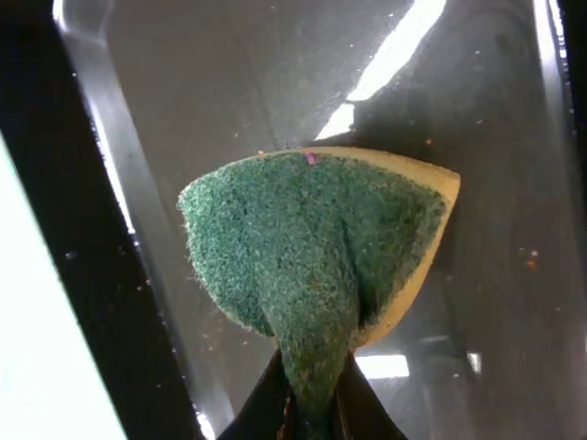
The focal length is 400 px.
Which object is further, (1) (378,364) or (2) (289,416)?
(1) (378,364)

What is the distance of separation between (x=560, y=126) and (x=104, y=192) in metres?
0.177

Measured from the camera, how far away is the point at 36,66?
15.3cm

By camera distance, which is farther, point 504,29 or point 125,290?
point 125,290

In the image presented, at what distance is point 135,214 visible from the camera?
0.573 ft

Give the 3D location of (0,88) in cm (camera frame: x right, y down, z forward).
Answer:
(-10.2, -4.6, 14.2)

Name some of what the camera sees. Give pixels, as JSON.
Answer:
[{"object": "green-and-yellow sponge", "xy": [316, 245]}]

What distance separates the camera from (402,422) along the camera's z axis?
171mm

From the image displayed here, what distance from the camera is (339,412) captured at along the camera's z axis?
67 mm

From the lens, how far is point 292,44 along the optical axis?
0.477ft

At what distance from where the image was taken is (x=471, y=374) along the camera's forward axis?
159 mm

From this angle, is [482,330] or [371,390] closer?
[371,390]

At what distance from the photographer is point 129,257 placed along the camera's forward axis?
175mm

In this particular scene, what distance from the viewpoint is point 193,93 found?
0.518 feet

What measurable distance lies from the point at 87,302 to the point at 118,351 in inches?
0.95

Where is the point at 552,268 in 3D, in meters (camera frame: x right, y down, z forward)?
(0.096, 0.018, 0.142)

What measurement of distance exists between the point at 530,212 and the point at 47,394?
0.244 m

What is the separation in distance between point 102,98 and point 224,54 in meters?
0.056
